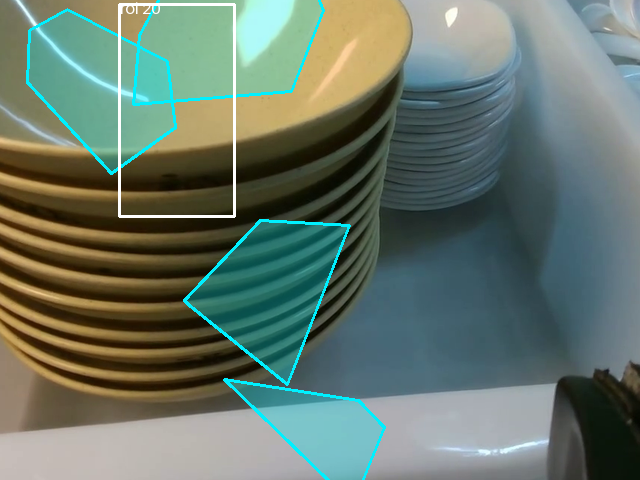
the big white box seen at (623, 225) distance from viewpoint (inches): 14.0
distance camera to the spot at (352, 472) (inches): 8.5
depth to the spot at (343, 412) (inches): 9.1
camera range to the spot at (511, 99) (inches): 17.8
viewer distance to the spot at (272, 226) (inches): 10.5
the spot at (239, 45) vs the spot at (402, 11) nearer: spot at (402, 11)
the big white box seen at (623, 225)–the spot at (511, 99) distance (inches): 5.3
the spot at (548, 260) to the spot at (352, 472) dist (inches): 10.9
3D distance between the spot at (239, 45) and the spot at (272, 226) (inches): 6.2
